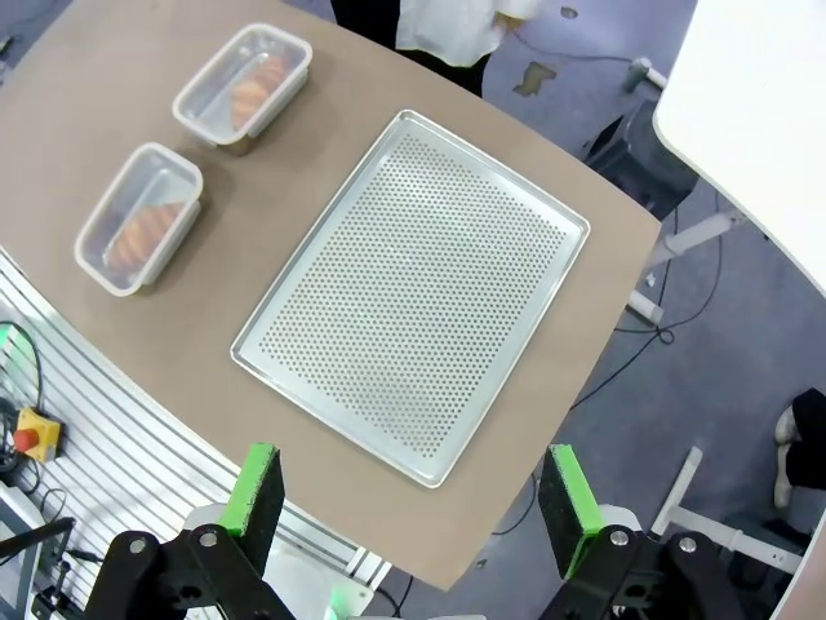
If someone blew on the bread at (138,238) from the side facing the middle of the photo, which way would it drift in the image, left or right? left
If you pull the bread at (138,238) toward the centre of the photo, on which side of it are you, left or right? right
